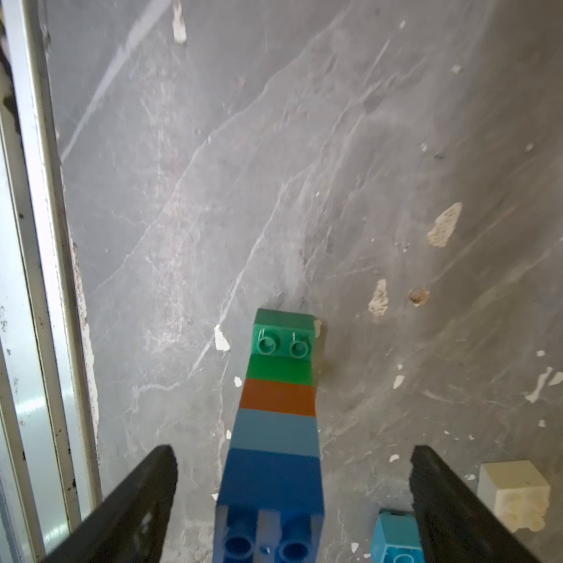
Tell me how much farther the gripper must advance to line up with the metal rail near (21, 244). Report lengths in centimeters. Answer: 9.0
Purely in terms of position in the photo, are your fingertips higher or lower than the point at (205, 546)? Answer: higher
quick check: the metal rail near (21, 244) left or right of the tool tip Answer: left
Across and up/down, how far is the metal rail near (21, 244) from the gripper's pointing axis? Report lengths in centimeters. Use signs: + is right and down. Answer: [-13.8, -3.2]
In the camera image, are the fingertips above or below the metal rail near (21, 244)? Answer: below
